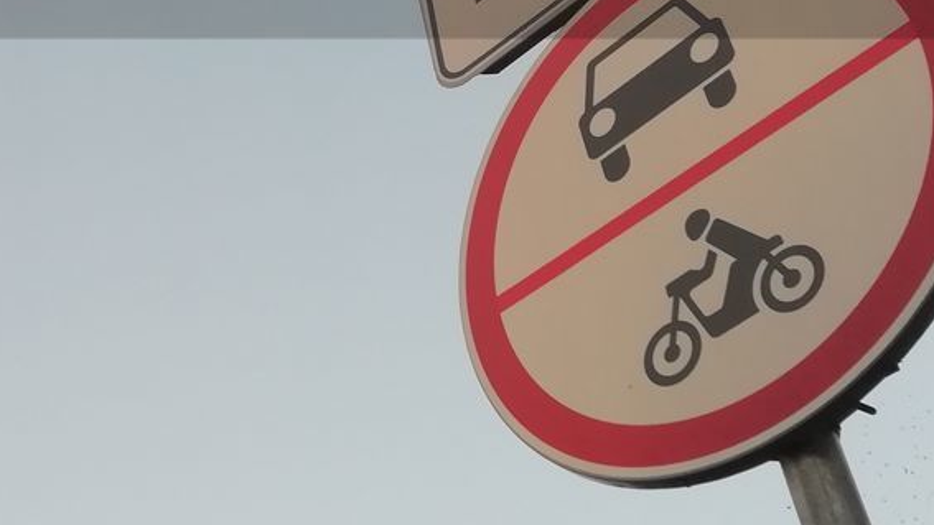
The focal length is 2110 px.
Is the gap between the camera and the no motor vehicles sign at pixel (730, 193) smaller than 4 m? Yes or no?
yes
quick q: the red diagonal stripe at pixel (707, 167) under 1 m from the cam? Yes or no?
no
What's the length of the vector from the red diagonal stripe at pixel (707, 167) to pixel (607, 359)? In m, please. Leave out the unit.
0.2
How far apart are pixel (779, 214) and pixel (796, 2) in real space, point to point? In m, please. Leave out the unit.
0.2
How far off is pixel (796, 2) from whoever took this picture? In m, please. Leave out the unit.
1.9
